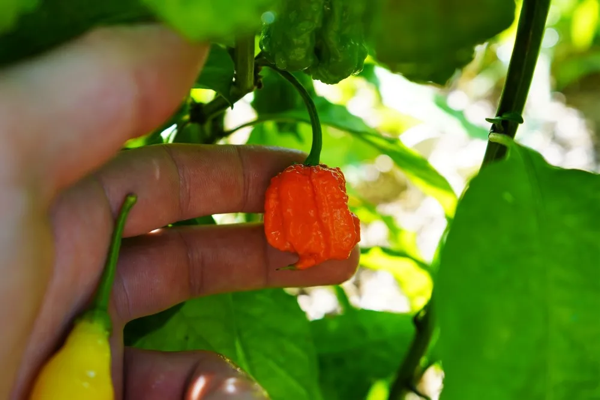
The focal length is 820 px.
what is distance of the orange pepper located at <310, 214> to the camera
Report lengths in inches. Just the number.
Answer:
10.1
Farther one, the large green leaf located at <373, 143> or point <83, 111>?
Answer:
large green leaf located at <373, 143>
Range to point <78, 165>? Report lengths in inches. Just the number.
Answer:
7.8
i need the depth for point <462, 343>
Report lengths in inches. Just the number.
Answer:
7.0
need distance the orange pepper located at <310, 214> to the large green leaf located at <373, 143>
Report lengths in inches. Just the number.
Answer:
2.6
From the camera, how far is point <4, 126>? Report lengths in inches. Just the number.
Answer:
7.2
